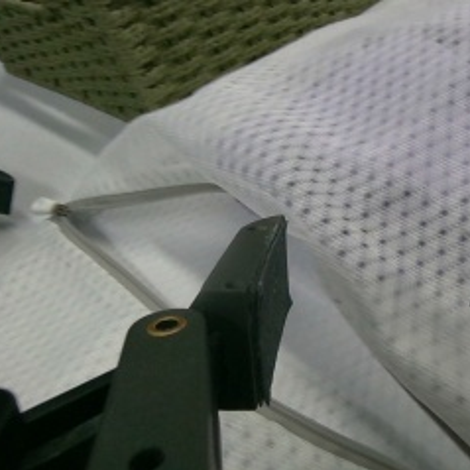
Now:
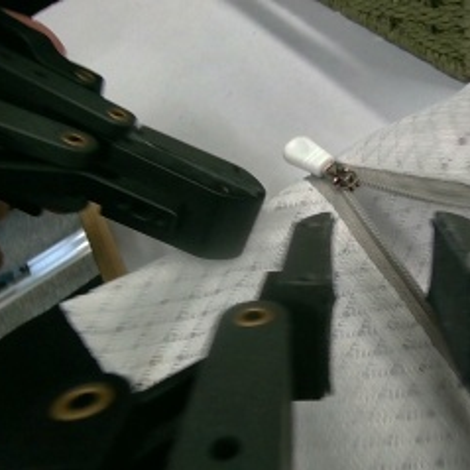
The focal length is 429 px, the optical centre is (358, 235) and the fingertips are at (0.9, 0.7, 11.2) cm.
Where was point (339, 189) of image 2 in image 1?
[58, 218]
